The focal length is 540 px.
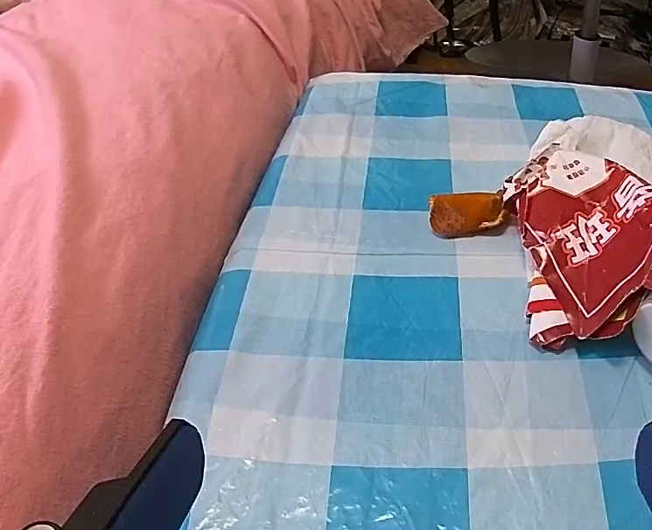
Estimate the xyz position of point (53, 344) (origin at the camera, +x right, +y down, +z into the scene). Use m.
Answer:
(-0.128, 0.035, 0.226)

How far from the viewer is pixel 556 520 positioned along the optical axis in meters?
0.179

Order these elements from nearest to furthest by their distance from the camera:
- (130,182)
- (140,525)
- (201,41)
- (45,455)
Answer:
(140,525)
(45,455)
(130,182)
(201,41)

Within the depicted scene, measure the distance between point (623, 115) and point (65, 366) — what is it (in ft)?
1.390

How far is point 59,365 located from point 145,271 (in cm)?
7.1

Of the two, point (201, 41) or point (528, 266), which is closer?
point (528, 266)

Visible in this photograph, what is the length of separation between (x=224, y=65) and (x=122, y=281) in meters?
0.223

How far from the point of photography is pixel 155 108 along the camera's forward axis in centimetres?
35.7

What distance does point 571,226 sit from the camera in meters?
0.259

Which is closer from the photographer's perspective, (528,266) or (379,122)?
(528,266)

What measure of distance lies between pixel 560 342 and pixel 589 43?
815 millimetres

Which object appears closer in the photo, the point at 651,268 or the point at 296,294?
the point at 651,268

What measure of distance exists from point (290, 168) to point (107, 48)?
243 millimetres

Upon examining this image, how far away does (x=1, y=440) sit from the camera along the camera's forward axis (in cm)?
19.2

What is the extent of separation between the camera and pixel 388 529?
189 mm

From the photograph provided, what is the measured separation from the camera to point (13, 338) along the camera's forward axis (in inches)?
8.84

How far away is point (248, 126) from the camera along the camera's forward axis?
1.247 feet

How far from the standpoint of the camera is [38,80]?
417 millimetres

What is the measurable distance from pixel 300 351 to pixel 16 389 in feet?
0.450

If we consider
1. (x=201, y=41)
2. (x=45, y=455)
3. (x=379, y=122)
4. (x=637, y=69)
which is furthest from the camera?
(x=637, y=69)

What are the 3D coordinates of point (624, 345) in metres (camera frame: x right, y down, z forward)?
(0.145, 0.039, 0.232)

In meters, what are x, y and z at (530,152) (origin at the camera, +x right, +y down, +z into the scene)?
(0.137, -0.078, 0.342)

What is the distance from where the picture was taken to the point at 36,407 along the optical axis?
0.206 m
